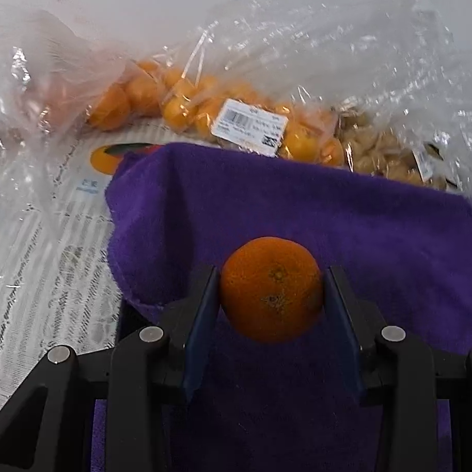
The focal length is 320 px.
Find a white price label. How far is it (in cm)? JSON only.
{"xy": [249, 126], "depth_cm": 26.3}
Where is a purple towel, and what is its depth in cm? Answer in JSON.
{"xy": [271, 427], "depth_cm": 11.7}
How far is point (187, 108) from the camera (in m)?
0.26
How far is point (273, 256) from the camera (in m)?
0.11
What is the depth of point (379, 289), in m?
0.20
